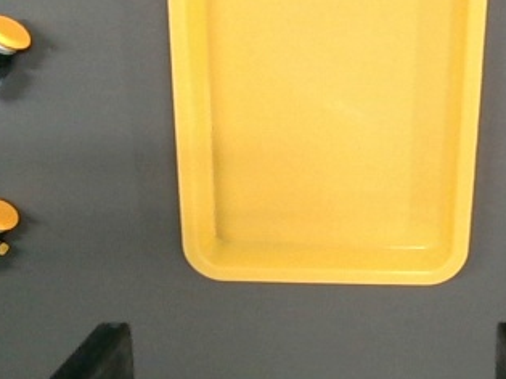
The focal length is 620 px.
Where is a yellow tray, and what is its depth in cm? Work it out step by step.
Pixel: (325, 97)
Opposite edges: (172, 94), (479, 100)
Span in pixels = √((479 - 172)² + (100 - 94)²) = 307 px
Physical span ≈ 26.6 cm
Depth = focal length · physical span / span in pixels = 620 · 26.6 / 307 = 53.7 cm
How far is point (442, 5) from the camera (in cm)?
54.2
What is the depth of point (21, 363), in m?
0.652
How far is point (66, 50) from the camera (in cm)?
56.2
